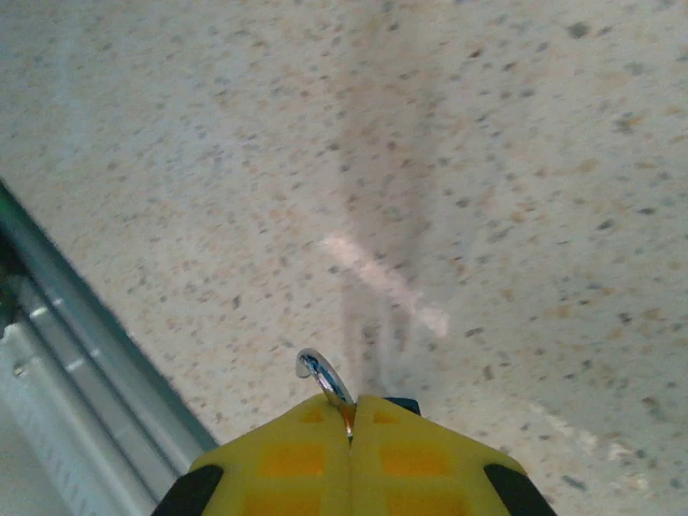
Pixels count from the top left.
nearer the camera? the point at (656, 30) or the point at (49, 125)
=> The point at (656, 30)
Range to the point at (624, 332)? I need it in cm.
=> 9.8 cm
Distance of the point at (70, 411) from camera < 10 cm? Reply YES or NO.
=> NO
